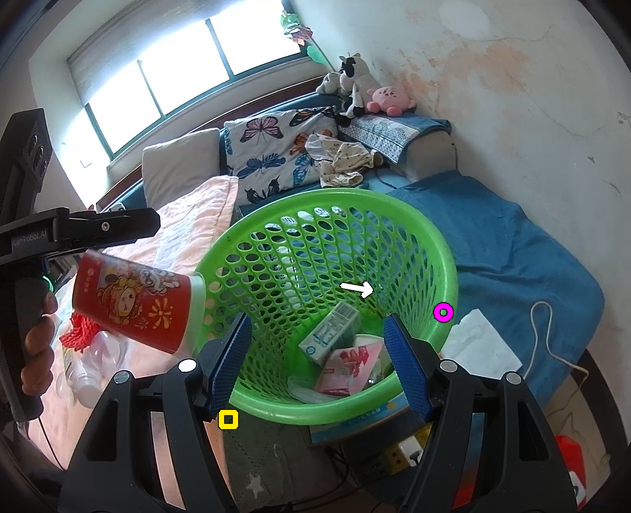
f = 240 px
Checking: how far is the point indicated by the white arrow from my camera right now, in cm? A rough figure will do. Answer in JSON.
{"answer_cm": 38}
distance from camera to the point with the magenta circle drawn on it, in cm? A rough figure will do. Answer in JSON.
{"answer_cm": 16}
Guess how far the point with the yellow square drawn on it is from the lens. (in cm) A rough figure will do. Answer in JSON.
{"answer_cm": 16}
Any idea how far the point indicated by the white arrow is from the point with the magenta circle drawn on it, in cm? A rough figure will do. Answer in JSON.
{"answer_cm": 22}
